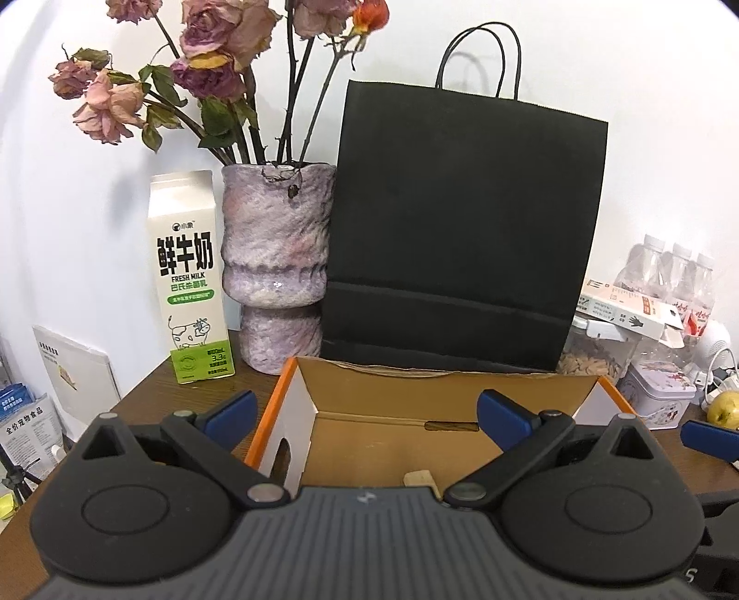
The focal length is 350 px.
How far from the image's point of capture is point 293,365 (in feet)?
0.972

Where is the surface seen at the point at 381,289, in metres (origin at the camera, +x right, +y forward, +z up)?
(0.013, 0.334, 0.018)

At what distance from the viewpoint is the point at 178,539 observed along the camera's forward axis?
0.041 metres

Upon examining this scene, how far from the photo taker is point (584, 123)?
0.231 metres

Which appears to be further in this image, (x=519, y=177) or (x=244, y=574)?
(x=519, y=177)

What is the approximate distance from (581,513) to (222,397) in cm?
36.9

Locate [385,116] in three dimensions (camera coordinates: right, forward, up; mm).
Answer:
(16, 277, 172)

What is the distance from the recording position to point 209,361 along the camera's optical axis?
363 millimetres

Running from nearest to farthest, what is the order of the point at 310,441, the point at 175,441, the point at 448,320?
the point at 175,441, the point at 310,441, the point at 448,320

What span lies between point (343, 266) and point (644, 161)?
426mm

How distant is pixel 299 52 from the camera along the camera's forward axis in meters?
0.251

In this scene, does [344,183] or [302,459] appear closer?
[302,459]

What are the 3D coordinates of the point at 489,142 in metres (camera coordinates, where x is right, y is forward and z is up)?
(0.108, 0.269, 0.147)

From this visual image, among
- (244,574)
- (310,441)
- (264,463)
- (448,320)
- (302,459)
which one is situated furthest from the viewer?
(448,320)

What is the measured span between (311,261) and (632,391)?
42.3 centimetres

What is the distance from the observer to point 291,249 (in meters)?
0.327

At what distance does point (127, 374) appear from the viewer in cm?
62.9

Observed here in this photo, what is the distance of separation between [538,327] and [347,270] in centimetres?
19.9

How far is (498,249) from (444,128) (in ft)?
0.399

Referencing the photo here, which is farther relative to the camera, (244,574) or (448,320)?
(448,320)

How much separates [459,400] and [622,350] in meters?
0.211

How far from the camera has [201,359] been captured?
35.6 centimetres

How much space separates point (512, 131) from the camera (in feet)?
0.850
